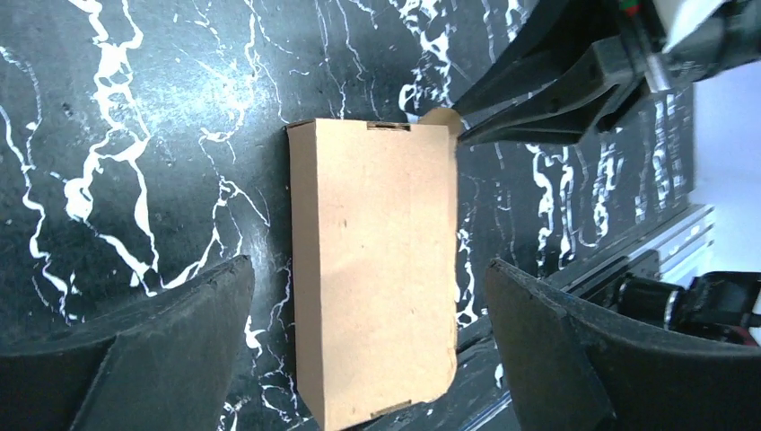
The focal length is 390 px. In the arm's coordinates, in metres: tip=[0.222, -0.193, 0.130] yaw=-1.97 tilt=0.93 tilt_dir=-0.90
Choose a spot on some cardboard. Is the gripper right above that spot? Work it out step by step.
Cardboard: at (373, 170)
Spot straight below the gripper: (269, 232)
Offset right in the image ~ 0.045 m
Offset up in the image ~ 0.038 m
Image right, in the arm's axes = (cos(yaw), sin(yaw)) = (cos(-1.97), sin(-1.97)) = (-0.389, -0.921)
Image up, in the arm's axes = (-sin(yaw), cos(yaw)) = (0.921, -0.389)
Move = offset right * image right + offset up * image up = 0.045 * (-0.389, -0.921) + 0.038 * (0.921, -0.389) = (0.017, -0.056) m
Goal = tip + move = (0.222, -0.193) + (0.017, -0.056) = (0.239, -0.249) m
Distance to move = sqrt(0.017**2 + (-0.056)**2) = 0.059 m
Lined up (within 0.02 m)? 0.059 >= 0.02, so no
